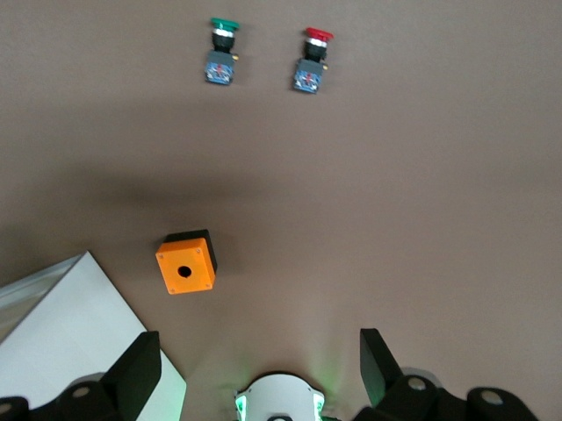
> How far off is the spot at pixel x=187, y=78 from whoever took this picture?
47.7 cm
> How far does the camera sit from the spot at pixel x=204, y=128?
50.5 cm
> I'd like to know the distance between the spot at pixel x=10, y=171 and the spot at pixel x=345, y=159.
52.1 cm
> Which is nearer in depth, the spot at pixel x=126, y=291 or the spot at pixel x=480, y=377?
the spot at pixel x=126, y=291
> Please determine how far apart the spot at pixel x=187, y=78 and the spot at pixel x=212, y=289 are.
36.2 cm
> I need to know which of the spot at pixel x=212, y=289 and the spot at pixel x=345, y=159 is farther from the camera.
the spot at pixel x=212, y=289
